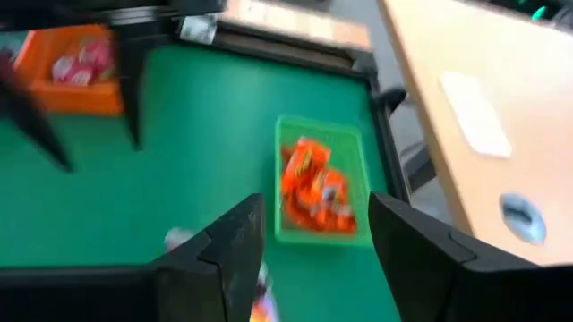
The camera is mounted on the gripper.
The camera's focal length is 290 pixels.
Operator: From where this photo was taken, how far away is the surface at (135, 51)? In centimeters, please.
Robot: 15.6 cm.
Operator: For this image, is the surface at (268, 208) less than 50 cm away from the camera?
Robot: Yes.
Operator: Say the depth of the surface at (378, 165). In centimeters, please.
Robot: 43.5 cm.
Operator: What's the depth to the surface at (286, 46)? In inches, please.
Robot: 20.6 in.
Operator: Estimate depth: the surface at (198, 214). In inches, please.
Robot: 13.0 in.
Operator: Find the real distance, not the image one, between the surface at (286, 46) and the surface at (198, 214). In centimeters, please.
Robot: 34.4 cm.
